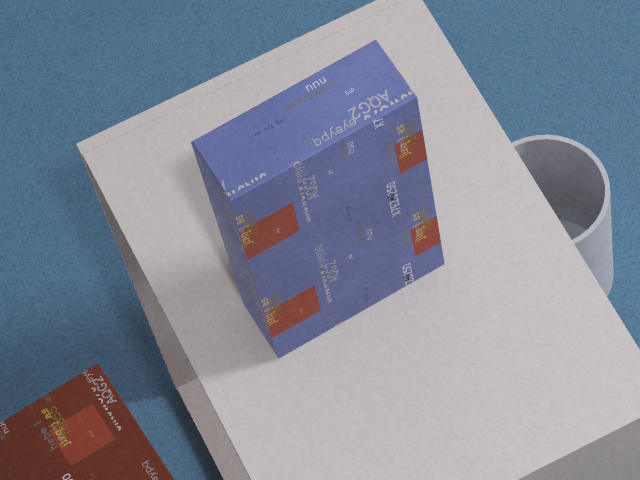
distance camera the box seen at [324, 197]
Its depth is about 1.13 m.
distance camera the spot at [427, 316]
Its depth is about 1.23 m.
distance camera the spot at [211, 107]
Its depth is about 1.30 m.
